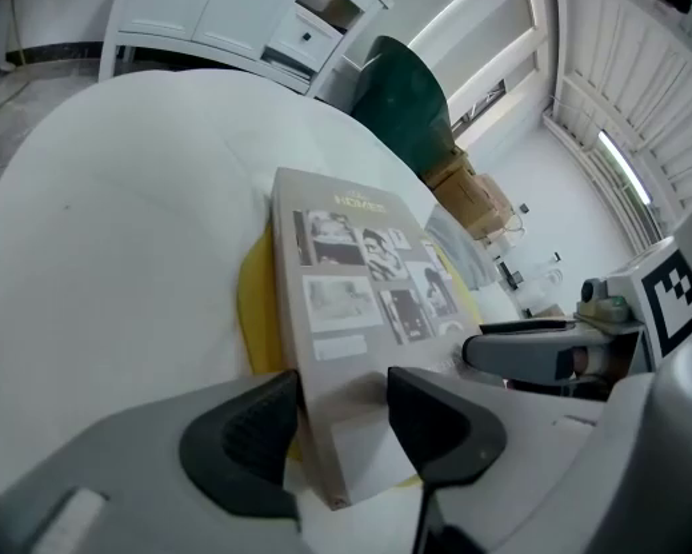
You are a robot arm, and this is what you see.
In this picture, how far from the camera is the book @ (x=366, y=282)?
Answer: 143 millimetres.
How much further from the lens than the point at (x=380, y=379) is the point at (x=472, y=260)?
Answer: 370 millimetres.
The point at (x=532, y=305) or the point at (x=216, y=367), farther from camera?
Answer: The point at (x=532, y=305).
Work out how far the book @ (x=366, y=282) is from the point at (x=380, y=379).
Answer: 66 millimetres.
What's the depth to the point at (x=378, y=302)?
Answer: 128 millimetres.
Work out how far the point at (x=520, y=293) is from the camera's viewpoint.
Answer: 3209 millimetres.
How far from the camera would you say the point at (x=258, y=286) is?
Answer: 139 millimetres.
